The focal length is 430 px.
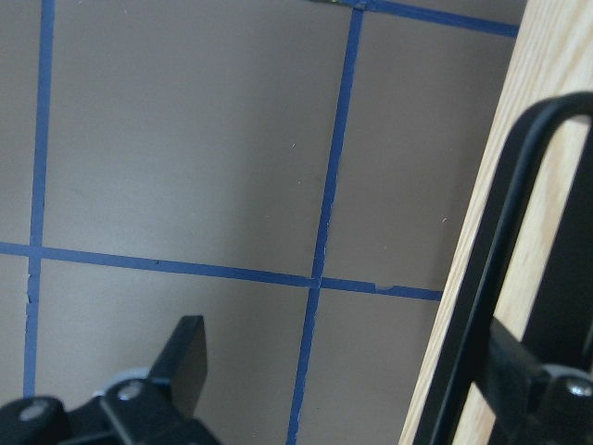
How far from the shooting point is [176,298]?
381 millimetres

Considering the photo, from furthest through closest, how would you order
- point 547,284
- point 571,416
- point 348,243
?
point 348,243 → point 547,284 → point 571,416

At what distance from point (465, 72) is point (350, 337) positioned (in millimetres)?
253

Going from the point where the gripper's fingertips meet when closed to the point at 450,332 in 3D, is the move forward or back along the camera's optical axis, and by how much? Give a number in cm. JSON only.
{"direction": "back", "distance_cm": 2.9}

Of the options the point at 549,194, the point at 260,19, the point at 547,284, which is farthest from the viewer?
the point at 260,19

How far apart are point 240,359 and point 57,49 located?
300mm

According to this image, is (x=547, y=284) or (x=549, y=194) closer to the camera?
(x=547, y=284)

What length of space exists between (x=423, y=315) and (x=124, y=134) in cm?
30.5

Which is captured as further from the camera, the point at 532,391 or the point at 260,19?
the point at 260,19

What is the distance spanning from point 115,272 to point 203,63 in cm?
19.1

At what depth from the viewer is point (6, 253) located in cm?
36.4

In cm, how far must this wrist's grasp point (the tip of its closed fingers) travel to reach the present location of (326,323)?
24.2

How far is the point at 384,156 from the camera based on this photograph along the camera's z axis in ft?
1.224

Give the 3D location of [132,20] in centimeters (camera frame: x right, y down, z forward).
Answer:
(-13.6, -15.9, 34.2)

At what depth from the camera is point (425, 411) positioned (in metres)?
0.136

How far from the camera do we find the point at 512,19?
362 millimetres

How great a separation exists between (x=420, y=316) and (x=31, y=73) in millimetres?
387

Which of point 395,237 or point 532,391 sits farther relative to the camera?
point 395,237

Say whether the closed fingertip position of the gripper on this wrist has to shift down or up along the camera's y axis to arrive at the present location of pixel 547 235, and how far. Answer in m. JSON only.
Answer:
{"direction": "up", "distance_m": 0.031}

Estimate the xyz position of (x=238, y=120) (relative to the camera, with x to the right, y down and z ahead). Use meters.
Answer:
(-0.054, -0.084, 0.360)

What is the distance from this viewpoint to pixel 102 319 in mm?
380

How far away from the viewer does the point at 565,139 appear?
22.2cm

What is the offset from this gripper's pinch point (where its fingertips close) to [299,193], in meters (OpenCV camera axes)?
(-0.015, -0.063, 0.214)

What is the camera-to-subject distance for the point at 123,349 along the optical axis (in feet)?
1.265

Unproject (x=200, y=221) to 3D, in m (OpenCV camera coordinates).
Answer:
(-0.089, 0.000, 0.372)

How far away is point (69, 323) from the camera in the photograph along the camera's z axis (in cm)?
37.8

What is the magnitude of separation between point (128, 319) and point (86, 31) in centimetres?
24.0
